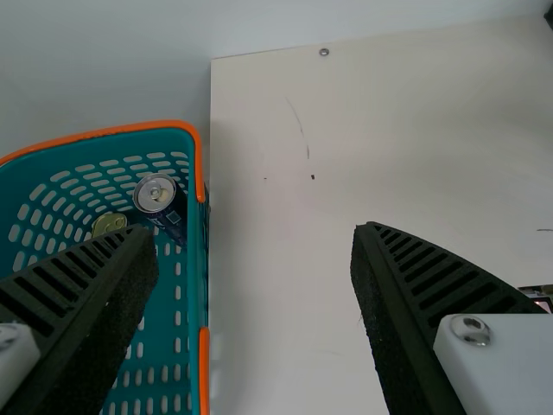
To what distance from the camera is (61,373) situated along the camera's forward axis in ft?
0.214

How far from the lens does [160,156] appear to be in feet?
1.483

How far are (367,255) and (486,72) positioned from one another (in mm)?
471

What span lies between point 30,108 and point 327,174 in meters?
0.502

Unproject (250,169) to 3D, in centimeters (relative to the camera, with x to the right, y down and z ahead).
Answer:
(-3.3, -4.2, 42.3)

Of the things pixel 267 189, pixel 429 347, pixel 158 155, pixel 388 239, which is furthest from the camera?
pixel 158 155

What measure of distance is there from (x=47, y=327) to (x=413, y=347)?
79 mm

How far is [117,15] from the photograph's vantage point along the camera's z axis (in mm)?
437

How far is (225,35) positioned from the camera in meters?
0.475

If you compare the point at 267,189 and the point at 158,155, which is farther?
the point at 158,155

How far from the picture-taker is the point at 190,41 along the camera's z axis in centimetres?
47.8

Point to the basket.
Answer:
[201, 165]

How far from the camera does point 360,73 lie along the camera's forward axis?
46.7cm

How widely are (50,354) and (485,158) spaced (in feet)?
1.465

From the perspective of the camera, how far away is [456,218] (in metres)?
0.370

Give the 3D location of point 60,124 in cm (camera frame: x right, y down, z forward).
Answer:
(-38.6, -13.9, 59.8)

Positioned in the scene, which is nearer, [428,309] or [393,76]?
[428,309]

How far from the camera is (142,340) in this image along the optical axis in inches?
19.11
